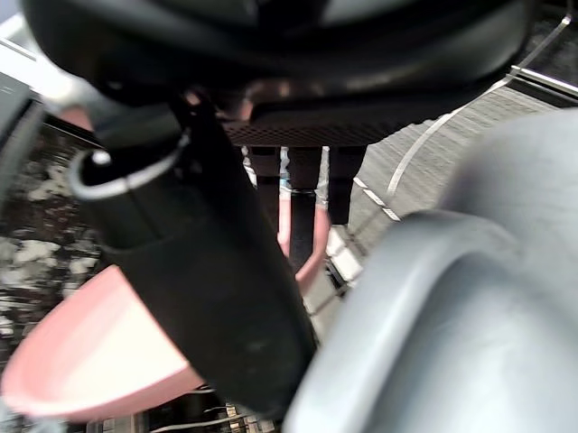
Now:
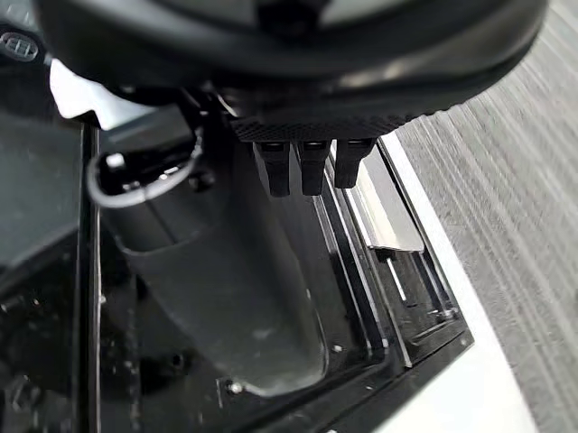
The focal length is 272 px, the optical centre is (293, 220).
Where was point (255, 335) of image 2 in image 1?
on the gripper
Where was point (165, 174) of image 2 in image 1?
moved
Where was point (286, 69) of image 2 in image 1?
on the gripper
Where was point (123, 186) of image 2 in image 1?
on the gripper
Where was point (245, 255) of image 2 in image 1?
on the gripper
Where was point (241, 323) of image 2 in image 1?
on the gripper
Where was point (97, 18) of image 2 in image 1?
on the gripper
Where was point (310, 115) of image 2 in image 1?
on the gripper
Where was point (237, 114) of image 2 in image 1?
on the gripper
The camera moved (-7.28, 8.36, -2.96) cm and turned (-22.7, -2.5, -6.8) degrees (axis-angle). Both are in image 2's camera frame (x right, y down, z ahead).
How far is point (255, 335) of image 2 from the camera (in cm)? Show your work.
Match in image 1: it moves with the camera, so can't triangulate
Estimated depth ≈ 7.8 cm
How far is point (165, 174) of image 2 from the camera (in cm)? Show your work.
Match in image 1: it moved, so can't triangulate
Estimated depth ≈ 5.4 cm
